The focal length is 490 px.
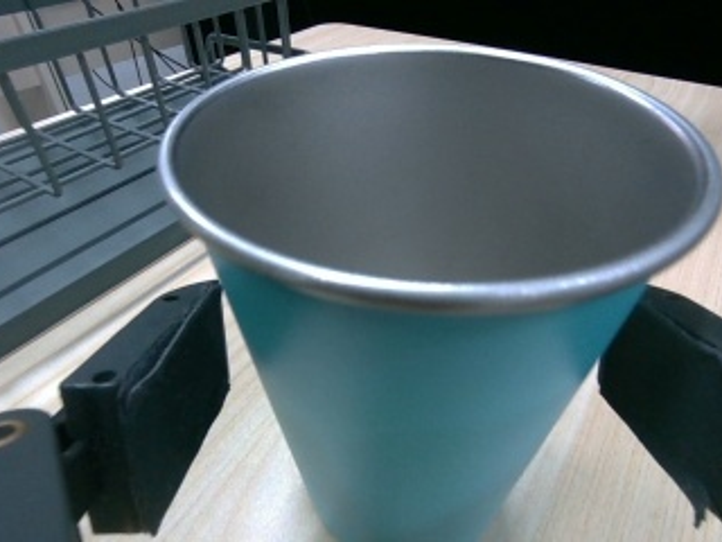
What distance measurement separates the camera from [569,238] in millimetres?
94

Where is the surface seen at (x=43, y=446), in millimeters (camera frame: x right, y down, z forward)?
(-38, 21, 59)

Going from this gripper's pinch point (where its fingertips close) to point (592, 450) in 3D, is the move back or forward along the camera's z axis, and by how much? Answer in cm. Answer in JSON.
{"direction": "forward", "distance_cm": 4.5}

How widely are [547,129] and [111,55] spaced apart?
1.82 metres

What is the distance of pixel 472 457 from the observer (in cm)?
7.1

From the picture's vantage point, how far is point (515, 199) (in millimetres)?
105

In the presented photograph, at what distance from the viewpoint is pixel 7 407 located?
6.93 inches

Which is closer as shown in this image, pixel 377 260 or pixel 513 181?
pixel 513 181

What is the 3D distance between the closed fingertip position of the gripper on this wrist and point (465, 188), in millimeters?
29

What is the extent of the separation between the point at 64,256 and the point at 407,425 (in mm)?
200

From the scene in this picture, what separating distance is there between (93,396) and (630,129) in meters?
0.09

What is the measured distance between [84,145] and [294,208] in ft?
0.68

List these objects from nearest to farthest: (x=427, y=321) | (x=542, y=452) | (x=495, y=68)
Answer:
(x=427, y=321) → (x=495, y=68) → (x=542, y=452)

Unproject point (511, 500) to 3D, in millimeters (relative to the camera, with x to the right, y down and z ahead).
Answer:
(46, 70, 147)

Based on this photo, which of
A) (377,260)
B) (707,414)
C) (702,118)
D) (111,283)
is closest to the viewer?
(707,414)

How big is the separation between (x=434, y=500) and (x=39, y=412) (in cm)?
6.7

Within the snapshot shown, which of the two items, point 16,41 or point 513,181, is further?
point 16,41

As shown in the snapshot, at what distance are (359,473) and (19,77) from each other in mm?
1687

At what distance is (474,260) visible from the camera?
122 millimetres

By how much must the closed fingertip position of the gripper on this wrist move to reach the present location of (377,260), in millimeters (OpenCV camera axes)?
(-8, -10, 14)

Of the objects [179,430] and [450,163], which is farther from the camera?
[450,163]

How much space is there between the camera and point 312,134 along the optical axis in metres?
0.10

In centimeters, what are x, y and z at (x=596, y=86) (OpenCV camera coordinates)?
(4.1, -3.2, 8.4)

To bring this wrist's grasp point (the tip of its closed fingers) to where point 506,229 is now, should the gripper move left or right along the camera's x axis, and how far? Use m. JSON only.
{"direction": "right", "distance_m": 0.020}

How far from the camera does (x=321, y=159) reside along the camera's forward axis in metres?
0.10

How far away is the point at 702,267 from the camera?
0.23 meters

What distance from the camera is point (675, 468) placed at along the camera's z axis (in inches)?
3.02
